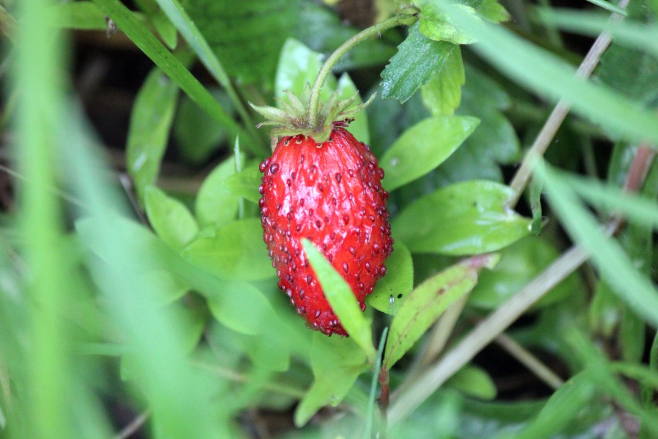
the wild strawberry near (x=323, y=217) max extent: 2 cm
width of the wild strawberry near (x=323, y=217): 1 cm
measured distance the broad green leaf near (x=461, y=220) to the strawberry calyx near (x=301, y=117): 2 cm
physical length of the strawberry calyx near (x=301, y=117): 1 cm
